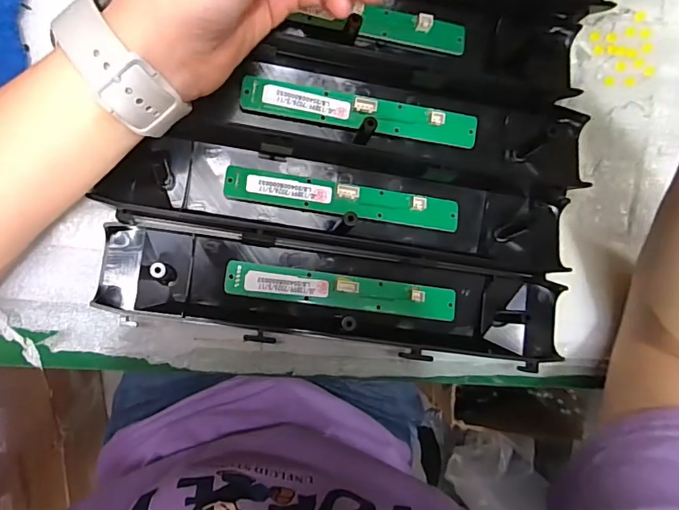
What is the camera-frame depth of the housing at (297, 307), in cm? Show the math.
Opposite edges: (100, 271), (551, 331)
Actual span across the view ≈ 27.6 cm
Span in the image = √((551 - 100)² + (331 - 271)²) = 455 px
Focal length ≈ 470 px
Depth = focal length × actual span / span in the image = 470 × 27.6 / 455 = 28.5 cm
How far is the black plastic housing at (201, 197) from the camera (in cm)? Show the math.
Opposite edges: (115, 170), (558, 240)
Actual span across the view ≈ 26.4 cm
Span in the image = √((558 - 115)² + (240 - 170)²) = 448 px
Depth = focal length × actual span / span in the image = 470 × 26.4 / 448 = 27.7 cm
